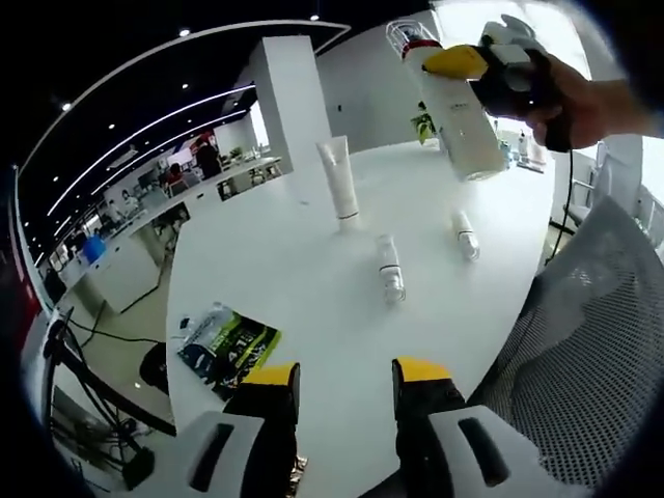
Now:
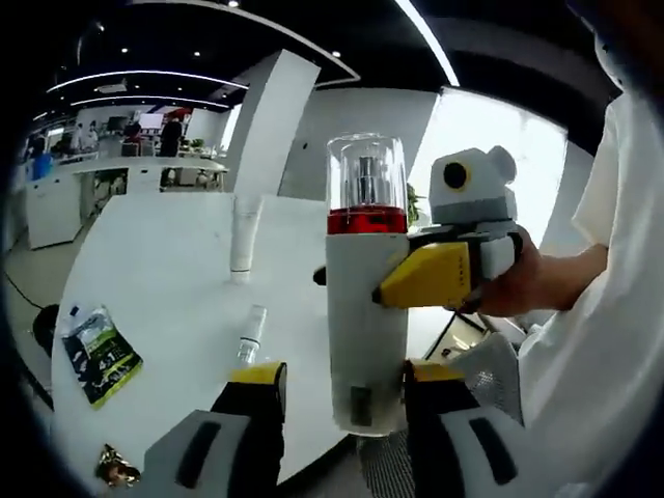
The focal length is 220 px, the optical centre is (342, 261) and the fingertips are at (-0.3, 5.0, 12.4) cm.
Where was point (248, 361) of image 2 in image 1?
[396, 286]
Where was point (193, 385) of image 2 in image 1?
[347, 332]
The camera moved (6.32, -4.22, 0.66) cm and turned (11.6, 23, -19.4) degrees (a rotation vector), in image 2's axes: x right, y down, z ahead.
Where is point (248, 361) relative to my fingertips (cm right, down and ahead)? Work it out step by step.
In image 1: (396, 286)
Lens distortion: too large to triangulate
Estimated depth ~ 23.8 cm
Right of the camera ~ -11.8 cm
Down from the camera ~ 12.6 cm
Offset = (right, down, depth) - fingertips = (-11.8, 12.6, 23.8) - (-0.3, 5.0, 12.4) = (-11.5, 7.6, 11.4) cm
Between the fingers? no
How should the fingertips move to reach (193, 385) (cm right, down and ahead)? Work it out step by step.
In image 1: (347, 332)
Lens distortion: too large to triangulate
Estimated depth ~ 18.8 cm
Right of the camera ~ -18.0 cm
Down from the camera ~ 15.0 cm
Offset = (right, down, depth) - fingertips = (-18.0, 15.0, 18.8) - (-0.3, 5.0, 12.4) = (-17.7, 10.0, 6.4) cm
Between the fingers? no
